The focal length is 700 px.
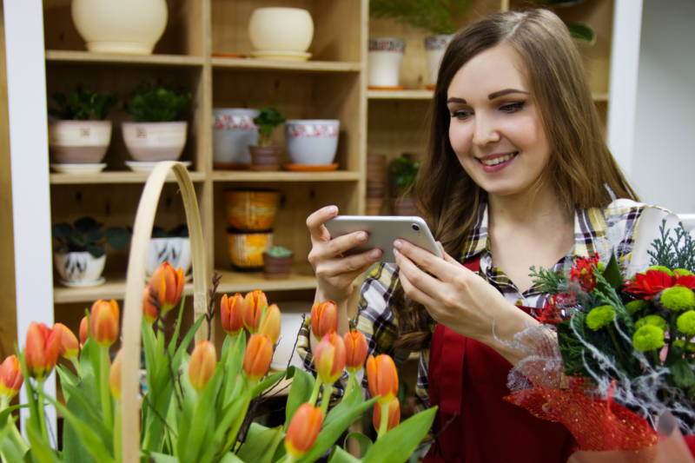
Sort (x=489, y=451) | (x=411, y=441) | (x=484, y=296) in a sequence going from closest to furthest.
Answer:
1. (x=411, y=441)
2. (x=484, y=296)
3. (x=489, y=451)

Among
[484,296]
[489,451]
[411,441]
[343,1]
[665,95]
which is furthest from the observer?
[665,95]

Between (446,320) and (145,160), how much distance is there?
1315mm

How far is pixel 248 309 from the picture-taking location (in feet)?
2.34

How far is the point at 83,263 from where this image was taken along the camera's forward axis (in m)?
2.03

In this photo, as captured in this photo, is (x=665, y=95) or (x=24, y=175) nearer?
(x=24, y=175)

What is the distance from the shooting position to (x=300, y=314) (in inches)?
91.0

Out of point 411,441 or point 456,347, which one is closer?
point 411,441

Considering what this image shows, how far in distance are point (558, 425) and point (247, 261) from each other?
133 centimetres

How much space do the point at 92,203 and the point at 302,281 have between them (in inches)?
29.5

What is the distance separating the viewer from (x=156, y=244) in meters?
2.09

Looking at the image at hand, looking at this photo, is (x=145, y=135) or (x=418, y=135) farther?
(x=418, y=135)

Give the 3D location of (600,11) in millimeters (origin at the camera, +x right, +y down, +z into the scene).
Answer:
(917, -796, 2539)

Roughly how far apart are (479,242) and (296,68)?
40.6 inches

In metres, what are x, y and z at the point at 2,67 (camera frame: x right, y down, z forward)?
(-0.96, -0.46, 1.95)

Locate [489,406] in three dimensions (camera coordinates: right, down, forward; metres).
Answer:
(0.25, 0.31, 1.22)

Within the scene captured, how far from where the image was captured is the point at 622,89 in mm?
2479

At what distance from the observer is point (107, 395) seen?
2.06ft

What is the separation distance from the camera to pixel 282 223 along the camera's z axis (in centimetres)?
254

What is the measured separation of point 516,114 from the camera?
1.24 meters

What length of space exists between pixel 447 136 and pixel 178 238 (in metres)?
0.99

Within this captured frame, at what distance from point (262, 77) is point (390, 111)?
0.50 m

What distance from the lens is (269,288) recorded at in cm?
217
